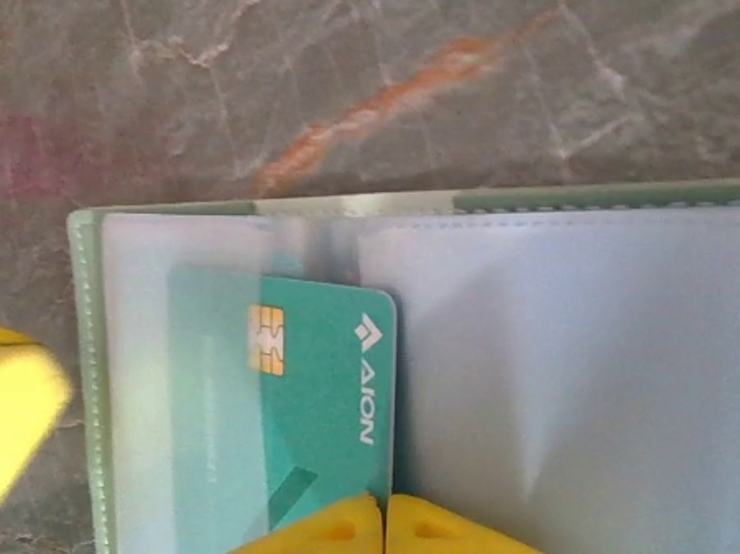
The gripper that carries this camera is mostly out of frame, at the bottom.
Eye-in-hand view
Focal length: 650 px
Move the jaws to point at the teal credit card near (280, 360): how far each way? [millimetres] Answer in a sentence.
In its own frame, the gripper should go toward the teal credit card near (280, 360) by 18 mm left and 17 mm up.
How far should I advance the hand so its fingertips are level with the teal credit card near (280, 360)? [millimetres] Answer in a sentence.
For the fingertips to be even with the teal credit card near (280, 360), the arm must advance 19 mm.
